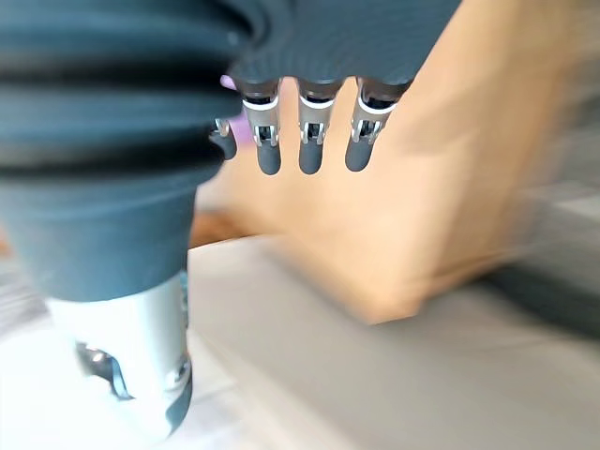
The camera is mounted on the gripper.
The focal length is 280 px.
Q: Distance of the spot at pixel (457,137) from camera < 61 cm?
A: Yes
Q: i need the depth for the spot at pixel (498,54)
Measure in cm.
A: 22.0 cm or so.
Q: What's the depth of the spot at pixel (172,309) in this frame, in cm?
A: The camera is 7.8 cm from the spot at pixel (172,309).
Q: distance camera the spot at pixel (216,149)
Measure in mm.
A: That's 64 mm.
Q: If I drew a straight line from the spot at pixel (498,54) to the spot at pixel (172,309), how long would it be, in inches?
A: Somewhere around 11.5 in.
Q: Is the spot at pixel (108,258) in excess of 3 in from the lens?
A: No
